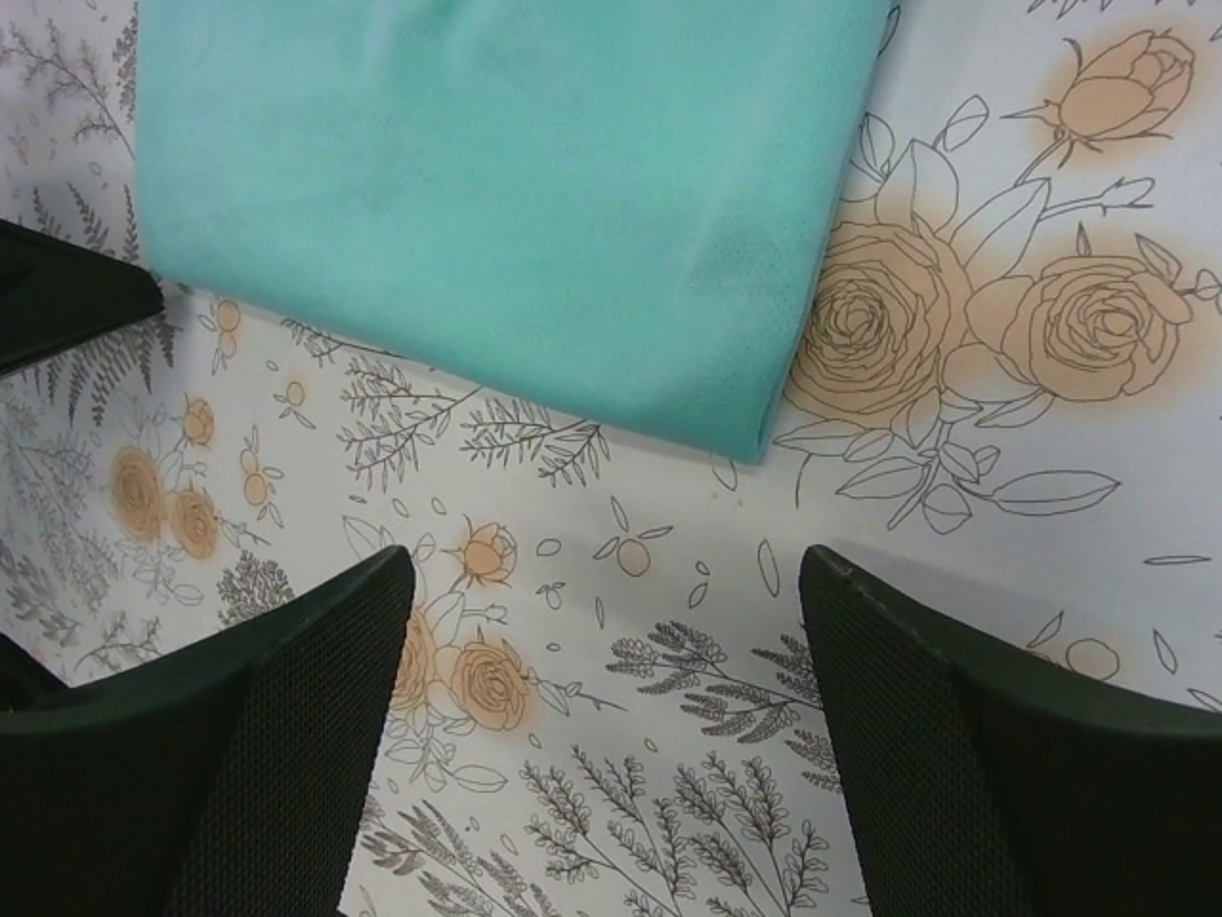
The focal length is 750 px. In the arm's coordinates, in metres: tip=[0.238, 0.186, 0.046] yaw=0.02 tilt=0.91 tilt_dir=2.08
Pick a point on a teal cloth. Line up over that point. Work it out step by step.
Teal cloth: pixel (566, 201)
Spot straight below the gripper: (681, 534)
Error right in the picture ~ -0.024 m
Error up in the picture ~ 0.078 m
Picture right, in the arm's axes = (cos(yaw), sin(yaw)) = (cos(0.02), sin(0.02)) = (1.000, 0.020)
Picture up, in the arm's axes = (-sin(yaw), cos(yaw)) = (-0.020, 1.000)
Move = error right * picture right + error up * picture up = -0.024 * (1.000, 0.020) + 0.078 * (-0.020, 1.000) = (-0.026, 0.078) m
Goal = tip + move = (0.238, 0.186) + (-0.026, 0.078) = (0.212, 0.264) m
Length of the move = sqrt((-0.026)**2 + 0.078**2) = 0.082 m
Lined up already (within 0.02 m)? 0.082 >= 0.02, so no
